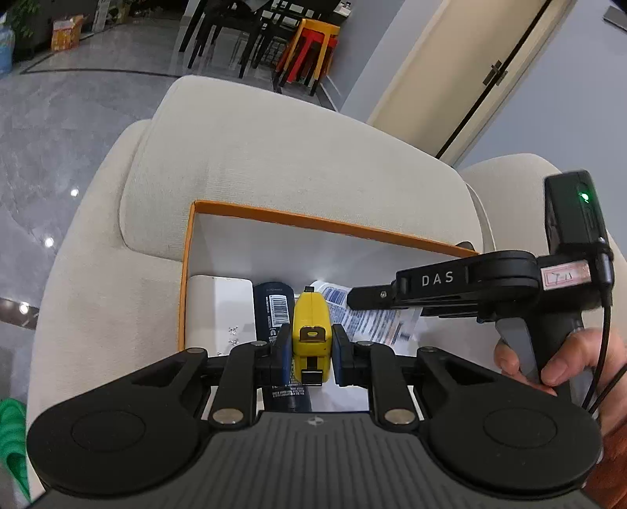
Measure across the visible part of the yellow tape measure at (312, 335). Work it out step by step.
Actual span ≈ 1.8 cm
Edge pixels: (292, 335), (331, 335)
Span in pixels = 331 − 292 = 39 px
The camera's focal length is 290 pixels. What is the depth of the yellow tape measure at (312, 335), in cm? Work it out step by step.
Distance = focal length × actual span / span in pixels = 290 × 1.8 / 39 = 13.4 cm
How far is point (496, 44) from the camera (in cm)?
141.8
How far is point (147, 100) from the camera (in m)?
1.305
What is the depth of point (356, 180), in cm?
43.1
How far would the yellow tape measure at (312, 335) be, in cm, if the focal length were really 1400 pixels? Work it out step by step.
Distance = focal length × actual span / span in pixels = 1400 × 1.8 / 39 = 64.6 cm
